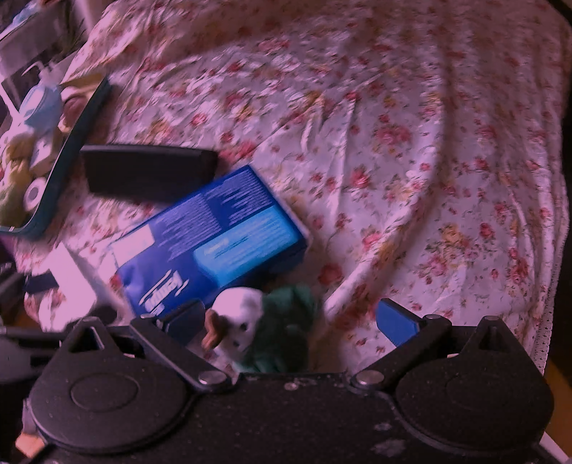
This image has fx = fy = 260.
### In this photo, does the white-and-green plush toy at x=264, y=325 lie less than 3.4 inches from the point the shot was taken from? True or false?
false

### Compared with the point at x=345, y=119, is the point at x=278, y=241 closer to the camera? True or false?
true

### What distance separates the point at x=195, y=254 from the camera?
The camera is 7.6 inches from the point at x=195, y=254.

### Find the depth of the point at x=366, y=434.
About 1.5 inches from the camera.

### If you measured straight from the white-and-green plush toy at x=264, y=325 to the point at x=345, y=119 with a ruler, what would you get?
10.2 inches or so.

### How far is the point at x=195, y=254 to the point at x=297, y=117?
8.3 inches or so.

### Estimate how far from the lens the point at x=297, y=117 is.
About 12.1 inches from the camera.

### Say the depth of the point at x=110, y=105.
12.7 inches.

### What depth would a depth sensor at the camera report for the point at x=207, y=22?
Roughly 13.4 inches.

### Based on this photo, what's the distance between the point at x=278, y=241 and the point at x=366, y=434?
Just about 6.7 inches.

